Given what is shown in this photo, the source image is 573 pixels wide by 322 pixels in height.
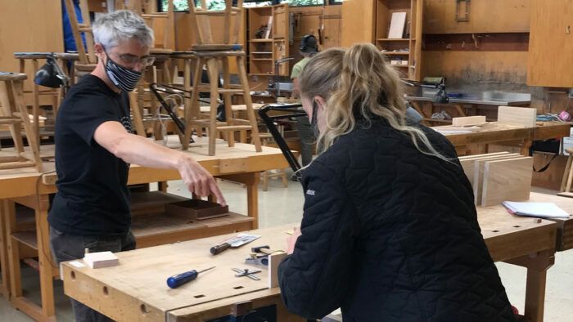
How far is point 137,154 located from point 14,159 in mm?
1961

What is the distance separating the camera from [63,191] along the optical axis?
88.7 inches

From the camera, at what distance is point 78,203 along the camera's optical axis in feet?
7.28

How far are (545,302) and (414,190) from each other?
286 centimetres

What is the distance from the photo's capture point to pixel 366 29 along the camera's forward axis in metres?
9.04

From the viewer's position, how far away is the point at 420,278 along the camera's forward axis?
1421mm

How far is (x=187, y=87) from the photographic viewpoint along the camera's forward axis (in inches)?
172

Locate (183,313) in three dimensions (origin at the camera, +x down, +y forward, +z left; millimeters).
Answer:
(363, 1560, 244)

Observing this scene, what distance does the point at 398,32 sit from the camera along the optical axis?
884 centimetres

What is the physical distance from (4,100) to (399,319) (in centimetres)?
286

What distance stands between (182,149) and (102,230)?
1.99m

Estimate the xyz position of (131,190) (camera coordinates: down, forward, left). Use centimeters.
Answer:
(22, 494, 117)

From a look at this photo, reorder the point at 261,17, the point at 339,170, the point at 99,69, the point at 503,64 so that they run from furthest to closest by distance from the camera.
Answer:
the point at 261,17 > the point at 503,64 > the point at 99,69 > the point at 339,170

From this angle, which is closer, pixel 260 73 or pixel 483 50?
pixel 483 50

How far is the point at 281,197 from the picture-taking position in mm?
6906

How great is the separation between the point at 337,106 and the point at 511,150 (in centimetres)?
680

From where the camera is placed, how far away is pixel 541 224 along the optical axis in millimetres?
2389

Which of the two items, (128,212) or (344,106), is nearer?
(344,106)

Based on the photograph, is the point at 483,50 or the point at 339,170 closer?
the point at 339,170

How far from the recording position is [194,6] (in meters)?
3.94

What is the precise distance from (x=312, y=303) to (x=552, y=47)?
6437 mm

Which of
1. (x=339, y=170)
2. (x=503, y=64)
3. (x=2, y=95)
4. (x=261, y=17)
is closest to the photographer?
(x=339, y=170)

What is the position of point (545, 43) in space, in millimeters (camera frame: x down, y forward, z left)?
(-1275, 7113, -2812)
